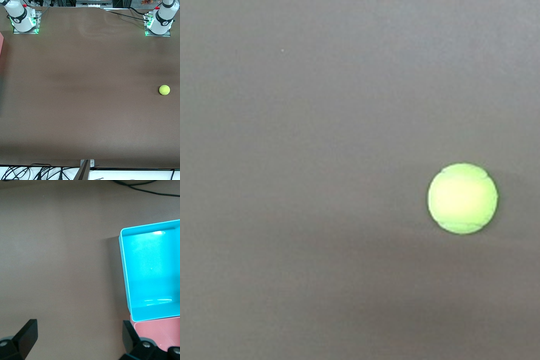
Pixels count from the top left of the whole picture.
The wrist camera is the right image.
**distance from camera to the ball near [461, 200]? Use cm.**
54.2 cm

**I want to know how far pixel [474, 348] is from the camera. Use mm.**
610 mm

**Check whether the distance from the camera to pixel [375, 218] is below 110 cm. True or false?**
true

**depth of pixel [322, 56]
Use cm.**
60.2 cm

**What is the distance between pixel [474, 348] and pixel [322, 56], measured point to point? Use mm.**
332 mm

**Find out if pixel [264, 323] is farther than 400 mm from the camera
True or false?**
true

